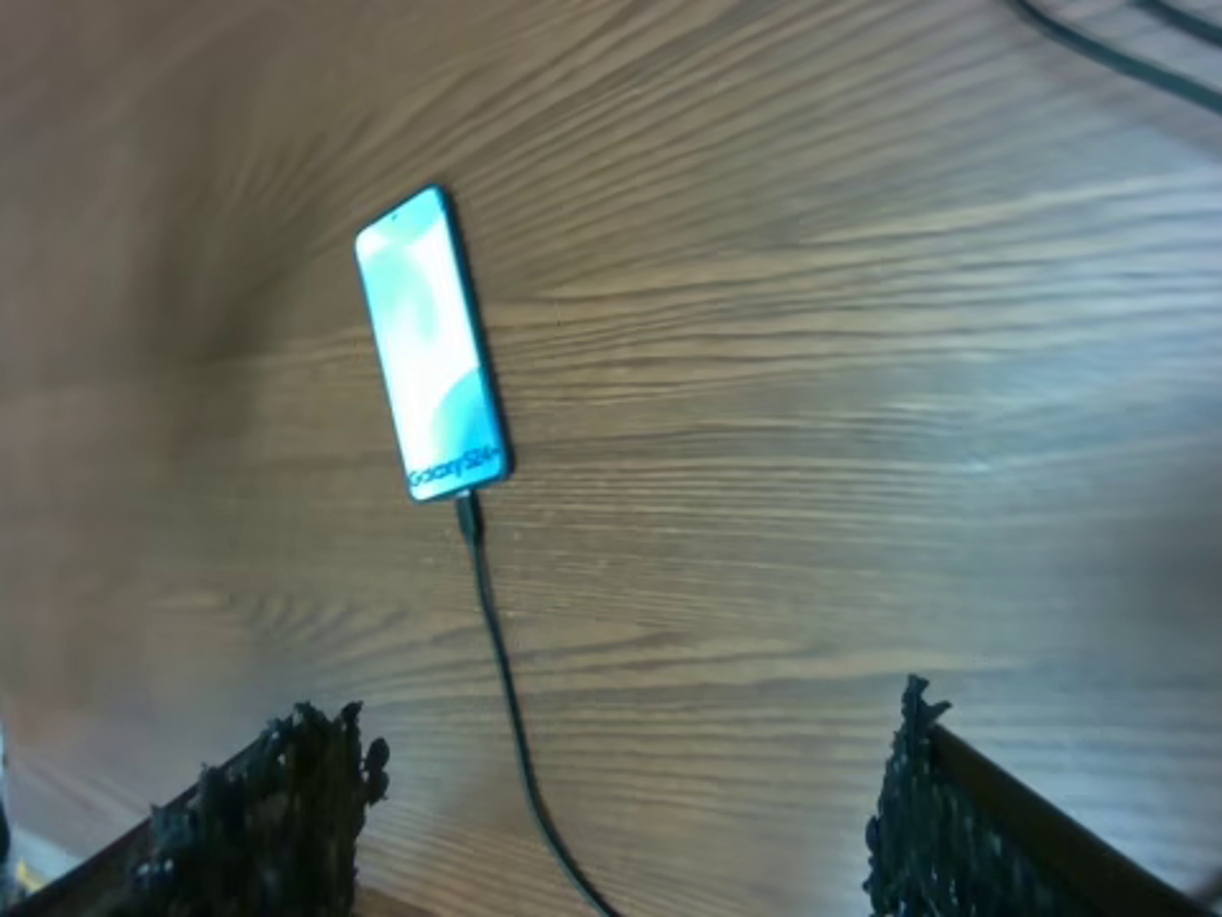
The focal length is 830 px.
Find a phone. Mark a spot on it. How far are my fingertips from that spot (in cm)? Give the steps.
Where the fingertips would meet: at (627, 758), depth ≈ 9.5 cm
Phone: at (413, 271), depth ≈ 44.1 cm
Ahead = object depth - fingertip depth = 44.1 - 9.5 = 34.6 cm
Right of the fingertips ≈ -11.5 cm
Down from the fingertips ≈ -13.3 cm
Straight-line distance = sqrt(ahead^2 + right^2 + down^2) = sqrt(34.6^2 + (-11.5)^2 + (-13.3)^2) = 38.8 cm
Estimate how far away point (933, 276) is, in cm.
30.3
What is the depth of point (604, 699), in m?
0.40
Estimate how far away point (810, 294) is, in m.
0.33
